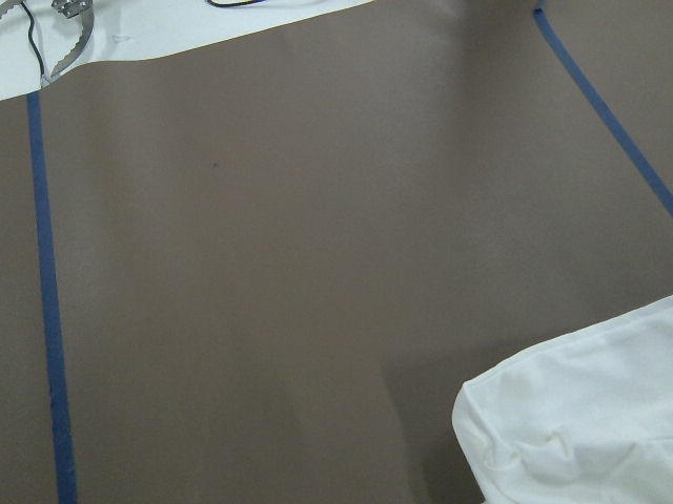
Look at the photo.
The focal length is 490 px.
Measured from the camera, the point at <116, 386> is 283 mm away.
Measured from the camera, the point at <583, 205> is 323 mm away.
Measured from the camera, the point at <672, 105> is 354 mm away.
